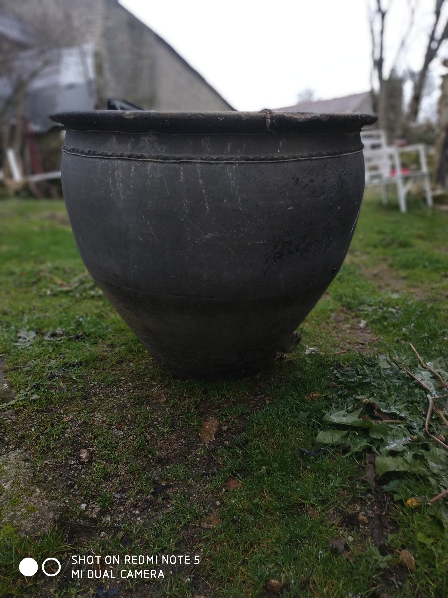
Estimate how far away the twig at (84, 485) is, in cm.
94.4
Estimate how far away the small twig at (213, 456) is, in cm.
105.2
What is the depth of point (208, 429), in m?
1.119
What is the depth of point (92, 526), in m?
0.799
